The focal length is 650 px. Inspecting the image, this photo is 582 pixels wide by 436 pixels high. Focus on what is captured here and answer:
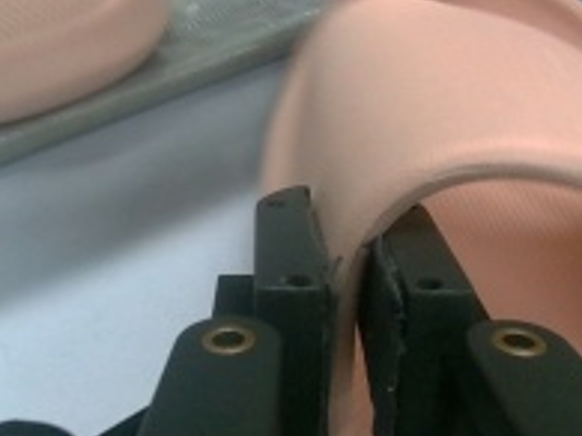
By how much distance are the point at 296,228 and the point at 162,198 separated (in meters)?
0.085

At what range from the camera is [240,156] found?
0.612 feet

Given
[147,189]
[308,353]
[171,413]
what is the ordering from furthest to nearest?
[147,189] → [308,353] → [171,413]

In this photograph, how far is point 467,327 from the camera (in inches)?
3.20

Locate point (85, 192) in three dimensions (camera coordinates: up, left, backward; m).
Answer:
(0.007, 0.056, -0.176)

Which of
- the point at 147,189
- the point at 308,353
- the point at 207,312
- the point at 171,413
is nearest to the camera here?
the point at 171,413

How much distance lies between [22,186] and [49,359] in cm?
5.2

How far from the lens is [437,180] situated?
96 mm

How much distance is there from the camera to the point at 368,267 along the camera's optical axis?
0.323 ft

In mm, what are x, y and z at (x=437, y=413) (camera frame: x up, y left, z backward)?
(-25, -19, -82)

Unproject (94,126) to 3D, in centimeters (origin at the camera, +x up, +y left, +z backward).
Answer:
(2.6, 5.7, -18.7)

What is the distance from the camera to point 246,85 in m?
0.203

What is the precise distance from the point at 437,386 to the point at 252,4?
17.0 centimetres

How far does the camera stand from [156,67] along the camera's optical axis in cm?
19.5

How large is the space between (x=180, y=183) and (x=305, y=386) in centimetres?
10.6

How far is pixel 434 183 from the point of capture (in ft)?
0.318

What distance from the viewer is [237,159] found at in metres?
0.186

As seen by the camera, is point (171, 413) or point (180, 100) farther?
point (180, 100)

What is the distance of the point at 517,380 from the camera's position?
0.068 metres

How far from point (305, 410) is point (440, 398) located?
0.69 inches

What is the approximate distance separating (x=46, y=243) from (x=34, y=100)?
37 mm

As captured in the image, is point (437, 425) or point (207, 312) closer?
point (437, 425)
